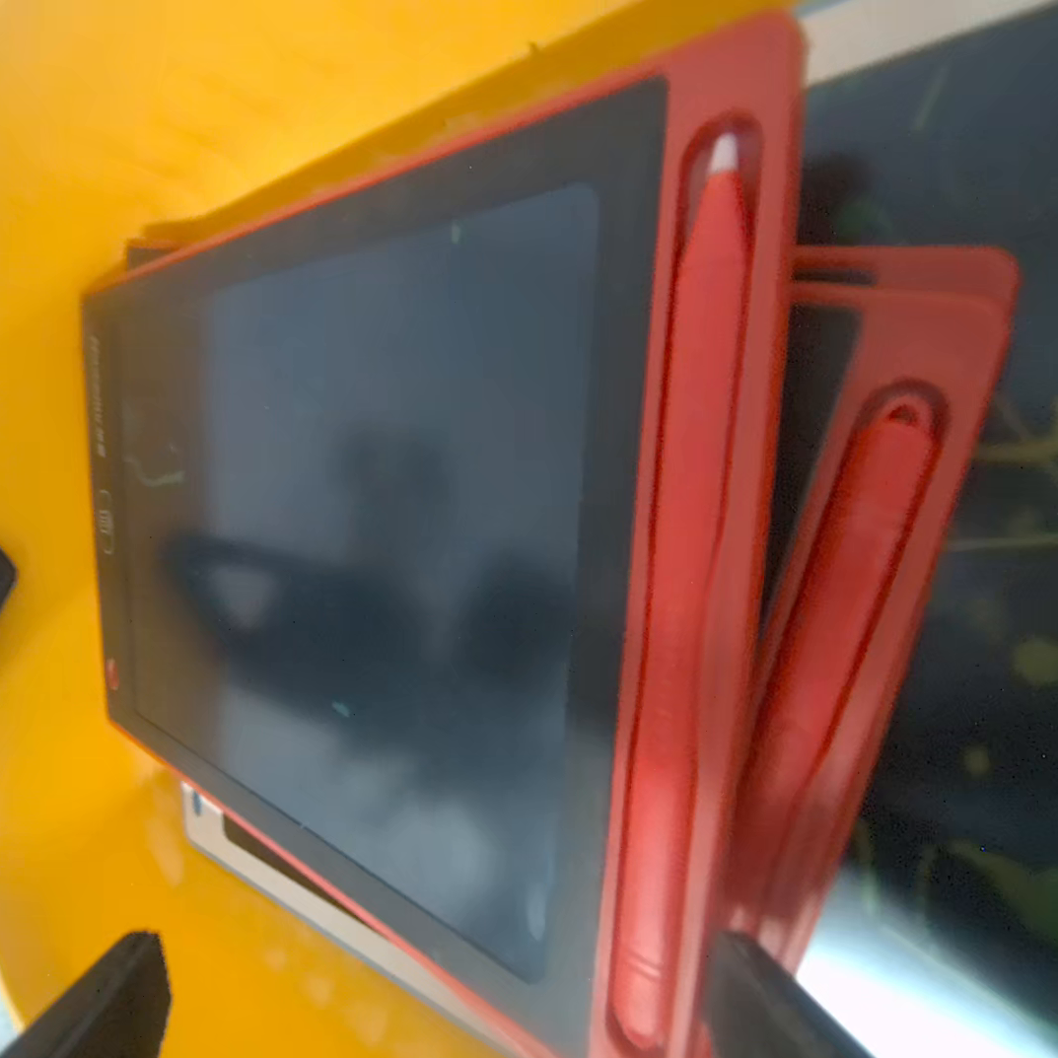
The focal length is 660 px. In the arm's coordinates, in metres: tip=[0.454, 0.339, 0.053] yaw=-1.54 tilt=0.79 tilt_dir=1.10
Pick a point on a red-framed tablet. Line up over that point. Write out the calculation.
Red-framed tablet: pixel (433, 400)
Going straight down, the gripper lands at: (547, 894)
Offset right in the picture ~ -0.026 m
Offset up in the picture ~ 0.080 m
Picture right, in the arm's axes = (cos(yaw), sin(yaw)) = (cos(-1.54), sin(-1.54)) = (0.031, -1.000)
Picture up, in the arm's axes = (-sin(yaw), cos(yaw)) = (1.000, 0.031)
Move = offset right * picture right + offset up * picture up = -0.026 * (0.031, -1.000) + 0.080 * (1.000, 0.031) = (0.079, 0.028) m
Target = tip + move = (0.454, 0.339) + (0.079, 0.028) = (0.533, 0.367) m
Distance to move = sqrt(0.079**2 + 0.028**2) = 0.084 m
Lined up already (within 0.02 m)? 0.084 >= 0.02, so no
